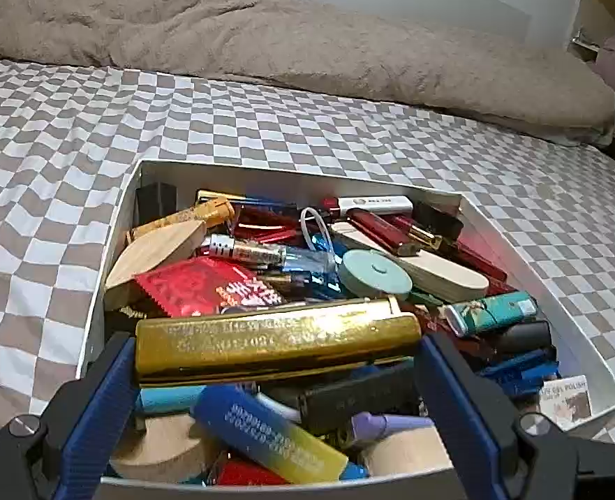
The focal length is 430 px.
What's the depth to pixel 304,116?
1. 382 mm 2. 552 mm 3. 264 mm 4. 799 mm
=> 4
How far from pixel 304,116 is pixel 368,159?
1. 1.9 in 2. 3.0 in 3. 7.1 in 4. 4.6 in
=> 3
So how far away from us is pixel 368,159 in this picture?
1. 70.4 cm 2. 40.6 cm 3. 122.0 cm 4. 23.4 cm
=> 1
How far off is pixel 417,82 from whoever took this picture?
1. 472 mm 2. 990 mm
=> 2
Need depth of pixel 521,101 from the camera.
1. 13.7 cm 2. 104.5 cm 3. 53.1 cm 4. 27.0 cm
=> 2
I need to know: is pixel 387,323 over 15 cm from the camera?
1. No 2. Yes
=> 1
